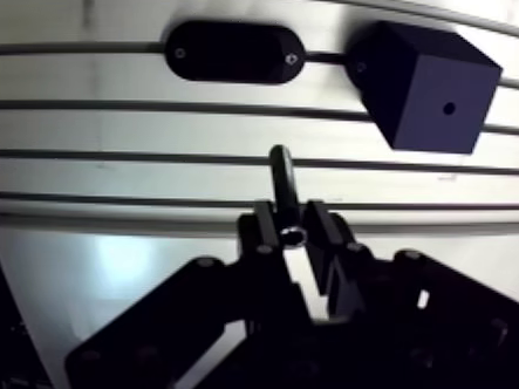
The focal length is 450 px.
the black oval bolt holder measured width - 4.5 cm
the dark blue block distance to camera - 26.9 cm
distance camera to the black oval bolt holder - 31.2 cm
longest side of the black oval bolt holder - 10.6 cm
